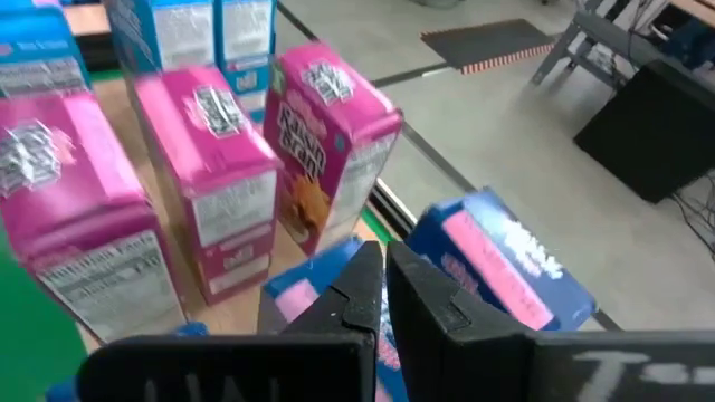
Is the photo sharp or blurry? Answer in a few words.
Somewhat blurry
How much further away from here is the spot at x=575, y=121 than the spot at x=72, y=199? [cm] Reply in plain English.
It's 232 centimetres deeper.
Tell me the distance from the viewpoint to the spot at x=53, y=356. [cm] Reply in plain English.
Its depth is about 31 centimetres.
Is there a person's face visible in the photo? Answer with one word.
No
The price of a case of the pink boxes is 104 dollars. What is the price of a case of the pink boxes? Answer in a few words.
104 dollars
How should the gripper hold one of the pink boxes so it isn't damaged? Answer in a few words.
Grip its sides gently
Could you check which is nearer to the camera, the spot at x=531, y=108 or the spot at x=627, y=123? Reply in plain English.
The spot at x=627, y=123, I think.
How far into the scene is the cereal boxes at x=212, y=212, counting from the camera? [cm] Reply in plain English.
15 centimetres, roughly.
